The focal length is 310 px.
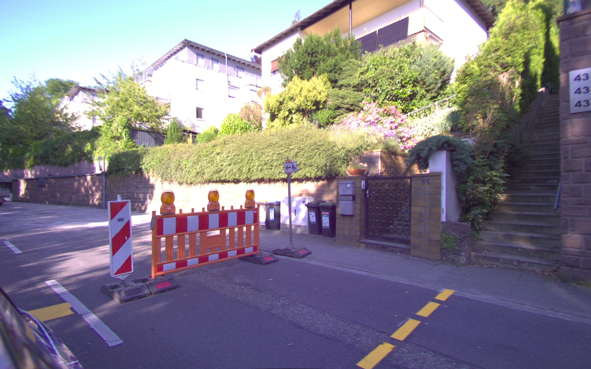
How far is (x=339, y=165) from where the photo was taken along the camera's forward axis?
8.32m

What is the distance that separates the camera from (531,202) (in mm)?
6175

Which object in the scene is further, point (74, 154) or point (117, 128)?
point (74, 154)

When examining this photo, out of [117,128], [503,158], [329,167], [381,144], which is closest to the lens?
[503,158]

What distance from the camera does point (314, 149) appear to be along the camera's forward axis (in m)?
8.86

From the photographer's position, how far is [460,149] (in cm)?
594

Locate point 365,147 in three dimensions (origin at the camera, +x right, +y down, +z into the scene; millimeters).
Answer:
(1950, -905, 8027)

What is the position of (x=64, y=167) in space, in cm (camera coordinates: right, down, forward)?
(-1953, -137, 2645)

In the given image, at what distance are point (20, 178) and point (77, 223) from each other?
1114 inches

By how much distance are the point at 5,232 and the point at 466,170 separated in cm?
1434

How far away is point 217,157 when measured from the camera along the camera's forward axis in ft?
40.4

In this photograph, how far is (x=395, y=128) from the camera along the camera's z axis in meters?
9.54

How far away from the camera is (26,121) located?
3298 cm

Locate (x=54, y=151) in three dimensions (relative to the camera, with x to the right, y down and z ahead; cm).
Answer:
(-2163, -282, 2804)

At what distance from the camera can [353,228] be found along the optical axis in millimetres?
7100

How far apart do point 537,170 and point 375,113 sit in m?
4.64

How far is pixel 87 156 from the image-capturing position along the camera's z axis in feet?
77.0

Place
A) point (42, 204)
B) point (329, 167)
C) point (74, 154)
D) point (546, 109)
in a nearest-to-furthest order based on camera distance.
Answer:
point (329, 167) → point (546, 109) → point (74, 154) → point (42, 204)

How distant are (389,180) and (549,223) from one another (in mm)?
3238

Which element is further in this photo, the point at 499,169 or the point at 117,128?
the point at 117,128

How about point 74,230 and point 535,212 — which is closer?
point 535,212

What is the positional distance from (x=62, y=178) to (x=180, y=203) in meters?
17.3

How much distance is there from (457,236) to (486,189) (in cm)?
115
